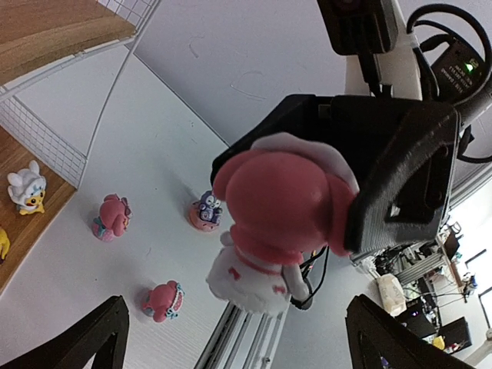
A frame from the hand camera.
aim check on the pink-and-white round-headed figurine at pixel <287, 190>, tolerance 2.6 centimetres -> No
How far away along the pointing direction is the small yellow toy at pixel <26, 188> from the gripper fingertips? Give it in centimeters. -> Ignoring sideways offset, the small yellow toy at pixel <26, 188> is ahead of the fingertips along the gripper's pointing direction by 12.6 centimetres.
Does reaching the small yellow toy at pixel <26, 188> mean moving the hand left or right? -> Measured against the claw, the small yellow toy at pixel <26, 188> lies left.
